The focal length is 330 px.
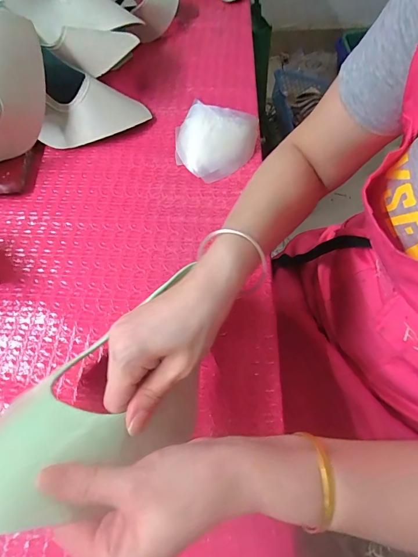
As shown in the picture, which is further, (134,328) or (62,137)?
(62,137)

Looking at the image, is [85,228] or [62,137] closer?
[85,228]

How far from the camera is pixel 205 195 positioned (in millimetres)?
428

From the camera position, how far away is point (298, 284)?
477 millimetres

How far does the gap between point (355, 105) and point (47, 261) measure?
351 millimetres

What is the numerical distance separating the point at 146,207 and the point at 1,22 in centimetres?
25.5

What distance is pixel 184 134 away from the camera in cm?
44.6

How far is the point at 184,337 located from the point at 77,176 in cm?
34.3

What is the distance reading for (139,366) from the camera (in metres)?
0.207

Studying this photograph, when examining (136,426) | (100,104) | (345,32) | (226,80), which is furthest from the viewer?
(345,32)

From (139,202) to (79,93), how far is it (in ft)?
0.563

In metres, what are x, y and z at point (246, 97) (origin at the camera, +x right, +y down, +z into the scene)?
(0.057, -0.276, 0.509)

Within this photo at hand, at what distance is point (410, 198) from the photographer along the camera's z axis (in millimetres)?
248

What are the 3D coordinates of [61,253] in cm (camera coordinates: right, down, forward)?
(-17.6, -2.9, 39.8)

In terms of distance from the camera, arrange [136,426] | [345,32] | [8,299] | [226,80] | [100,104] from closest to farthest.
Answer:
[136,426] < [8,299] < [100,104] < [226,80] < [345,32]

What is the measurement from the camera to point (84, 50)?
1.470 feet

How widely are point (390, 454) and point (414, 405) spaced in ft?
0.553

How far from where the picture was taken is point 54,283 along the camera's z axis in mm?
378

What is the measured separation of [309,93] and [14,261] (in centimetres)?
120.9

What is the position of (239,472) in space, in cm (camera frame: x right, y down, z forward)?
(1.6, 10.2, 17.6)

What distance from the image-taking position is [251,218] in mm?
302

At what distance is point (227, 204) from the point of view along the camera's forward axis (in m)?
0.419

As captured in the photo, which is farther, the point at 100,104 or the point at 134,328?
the point at 100,104
